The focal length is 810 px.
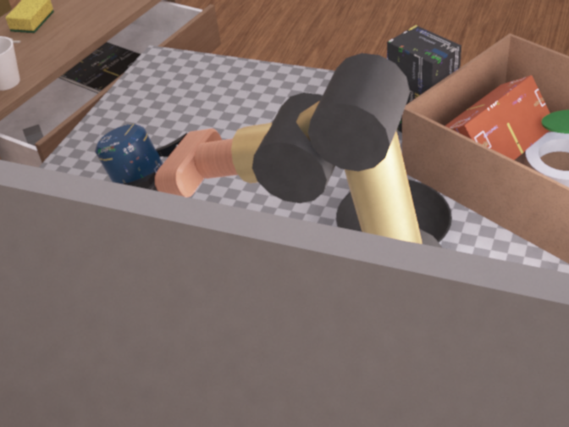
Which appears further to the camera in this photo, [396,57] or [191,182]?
[396,57]

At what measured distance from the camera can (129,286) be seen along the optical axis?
504 millimetres

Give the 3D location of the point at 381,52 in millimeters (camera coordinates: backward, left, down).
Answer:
(-2743, -330, -549)

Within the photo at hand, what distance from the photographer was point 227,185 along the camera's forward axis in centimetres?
125.5

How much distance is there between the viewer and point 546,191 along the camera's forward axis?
3.379 ft

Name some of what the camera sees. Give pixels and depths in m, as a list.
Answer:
- box [505,118]: 1.170 m

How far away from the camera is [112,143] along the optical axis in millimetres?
943

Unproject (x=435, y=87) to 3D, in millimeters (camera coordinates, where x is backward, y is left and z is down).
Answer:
(-1187, -223, -185)

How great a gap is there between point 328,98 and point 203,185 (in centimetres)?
51.7

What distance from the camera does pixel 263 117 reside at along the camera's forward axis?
137.5 centimetres

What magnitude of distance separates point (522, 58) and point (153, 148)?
2.102 feet

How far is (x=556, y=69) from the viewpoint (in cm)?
123.8

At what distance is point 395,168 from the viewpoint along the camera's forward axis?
83.0 cm

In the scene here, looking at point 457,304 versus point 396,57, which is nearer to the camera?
point 457,304

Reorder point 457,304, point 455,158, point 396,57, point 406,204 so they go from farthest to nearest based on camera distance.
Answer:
point 396,57 → point 455,158 → point 406,204 → point 457,304

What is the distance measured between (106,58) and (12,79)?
0.312 m

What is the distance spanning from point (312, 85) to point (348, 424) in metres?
0.983

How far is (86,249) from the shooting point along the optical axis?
494 millimetres
